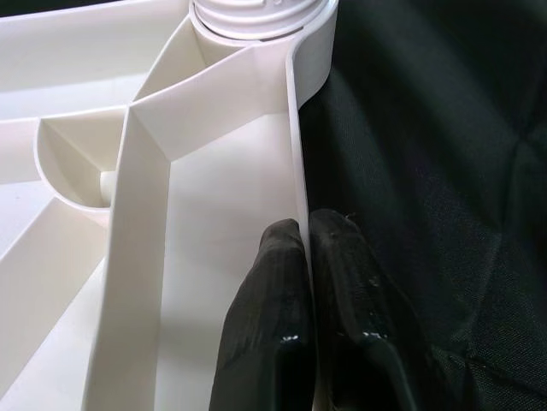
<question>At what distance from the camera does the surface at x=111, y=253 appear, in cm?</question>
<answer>11.4</answer>
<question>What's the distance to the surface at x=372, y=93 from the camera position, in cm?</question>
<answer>15.6</answer>
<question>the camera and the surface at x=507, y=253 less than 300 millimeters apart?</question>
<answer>yes</answer>
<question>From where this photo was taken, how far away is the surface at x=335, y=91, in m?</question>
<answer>0.161</answer>
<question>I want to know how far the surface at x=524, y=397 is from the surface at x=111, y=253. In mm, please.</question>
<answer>128</answer>
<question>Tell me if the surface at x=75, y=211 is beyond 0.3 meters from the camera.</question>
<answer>no</answer>
